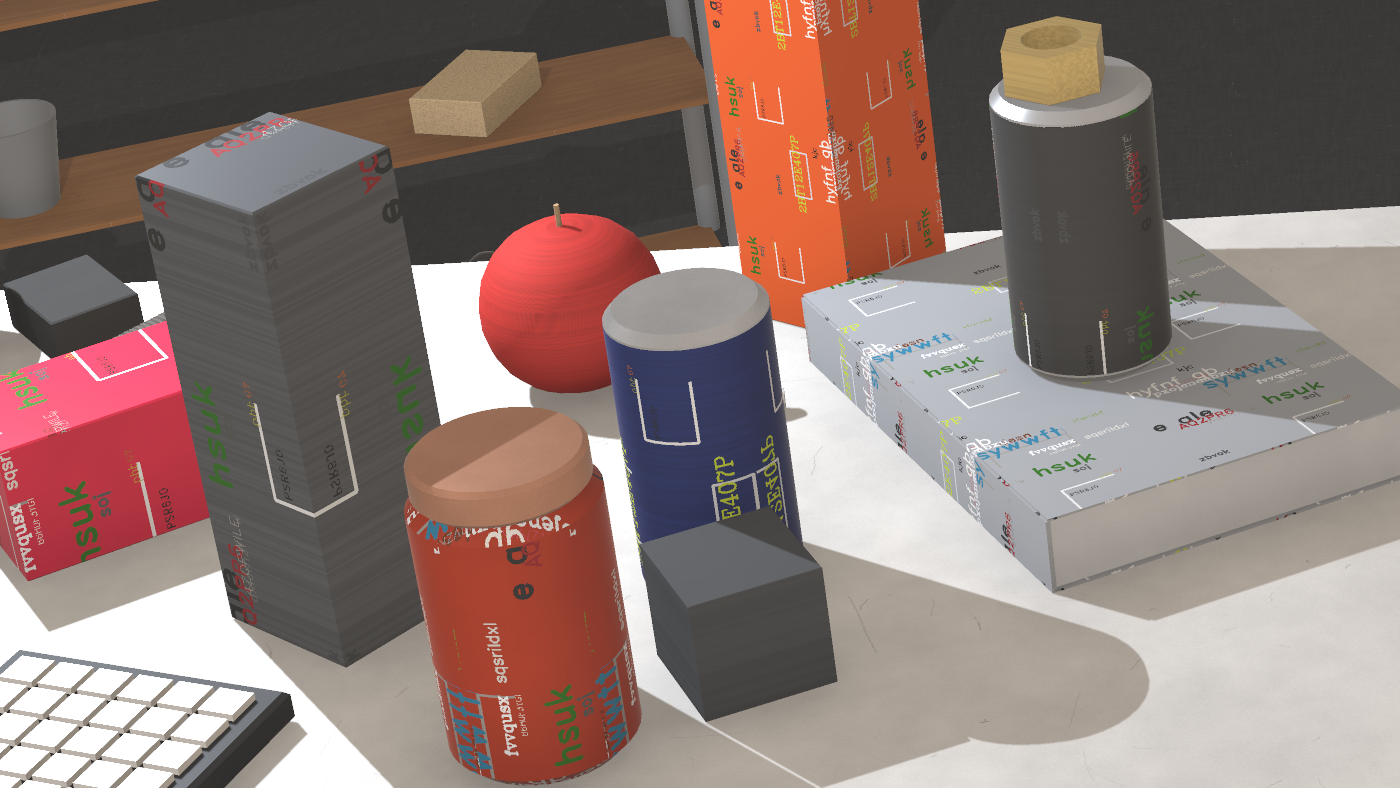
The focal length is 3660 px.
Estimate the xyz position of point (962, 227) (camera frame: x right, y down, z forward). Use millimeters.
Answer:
(231, -147, 3221)

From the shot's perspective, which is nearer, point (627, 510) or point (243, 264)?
point (243, 264)

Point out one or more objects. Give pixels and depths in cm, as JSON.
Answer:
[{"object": "can", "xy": [699, 401], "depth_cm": 140.8}]

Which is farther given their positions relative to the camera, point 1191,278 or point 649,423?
point 1191,278

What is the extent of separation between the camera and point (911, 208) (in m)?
1.656

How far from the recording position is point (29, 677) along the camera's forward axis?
56.82 inches

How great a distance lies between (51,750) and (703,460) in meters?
0.273

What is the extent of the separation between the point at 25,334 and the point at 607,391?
314 mm

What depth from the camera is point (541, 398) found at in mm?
1638

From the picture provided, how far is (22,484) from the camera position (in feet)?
5.022

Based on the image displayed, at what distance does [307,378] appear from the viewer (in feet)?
4.588

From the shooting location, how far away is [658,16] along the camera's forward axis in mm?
3770

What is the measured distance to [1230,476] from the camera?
144.3 centimetres

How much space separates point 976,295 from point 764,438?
20.4 cm

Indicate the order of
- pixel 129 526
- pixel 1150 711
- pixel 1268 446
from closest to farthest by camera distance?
1. pixel 1150 711
2. pixel 1268 446
3. pixel 129 526

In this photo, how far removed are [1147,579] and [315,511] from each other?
1.068 feet

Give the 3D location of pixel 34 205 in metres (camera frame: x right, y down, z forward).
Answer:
(-0.551, -0.156, 3.029)

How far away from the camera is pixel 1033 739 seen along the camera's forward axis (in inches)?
52.78
